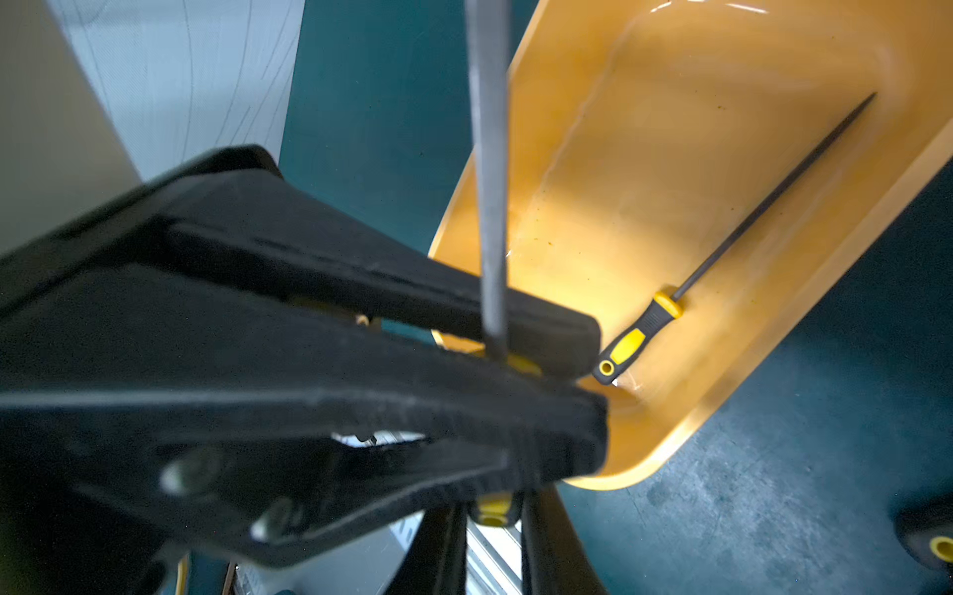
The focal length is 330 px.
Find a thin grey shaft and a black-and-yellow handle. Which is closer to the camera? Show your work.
Thin grey shaft: pixel (815, 153), depth ~ 15.6 cm
Black-and-yellow handle: pixel (663, 311), depth ~ 19.2 cm
Depths: 15.6 < 19.2
Closer: thin grey shaft
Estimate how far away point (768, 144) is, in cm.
16.7
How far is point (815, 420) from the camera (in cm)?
15.7
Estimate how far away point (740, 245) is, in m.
0.173
